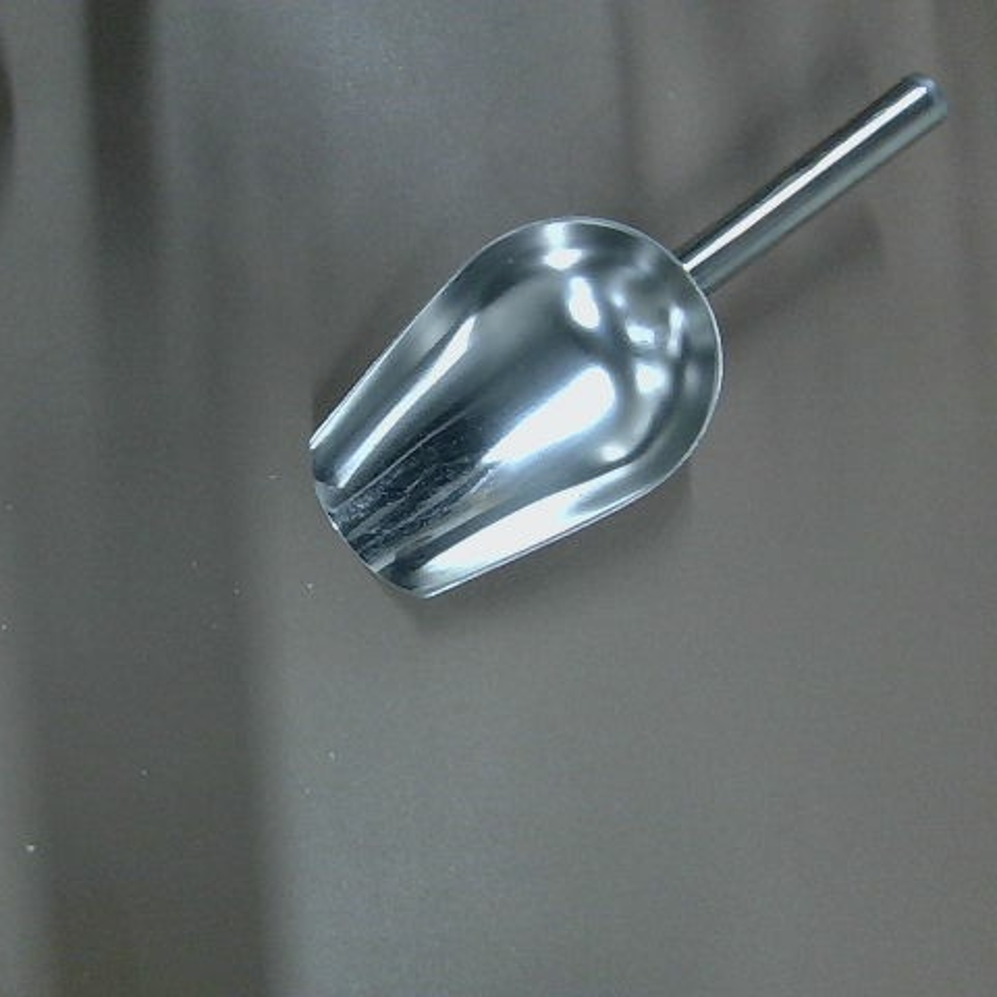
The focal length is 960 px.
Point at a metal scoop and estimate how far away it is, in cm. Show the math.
Position in the image: (551, 385)
Edges: (548, 221), (718, 391)
Apparent size = sqrt((718 - 548)^2 + (391 - 221)^2) = 240 px
True size ≈ 7.9 cm
Depth = focal length * true size / apparent size = 960 * 7.9 / 240 = 31.6 cm
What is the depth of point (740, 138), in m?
0.35
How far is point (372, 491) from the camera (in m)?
0.34
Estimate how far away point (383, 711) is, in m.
0.36
